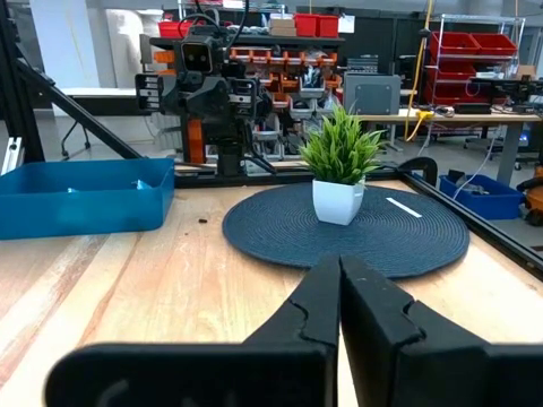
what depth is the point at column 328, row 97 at roughly 235.5 centimetres
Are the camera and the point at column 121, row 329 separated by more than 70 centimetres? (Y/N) N
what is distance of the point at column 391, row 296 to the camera roughly 7.4 centimetres
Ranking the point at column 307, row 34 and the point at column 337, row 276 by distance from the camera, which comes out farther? the point at column 307, row 34
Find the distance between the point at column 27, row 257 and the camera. roughly 49.8 centimetres
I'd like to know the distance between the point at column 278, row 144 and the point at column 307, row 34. roughly 70.7 centimetres
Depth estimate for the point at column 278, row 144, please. roughly 249.7 centimetres
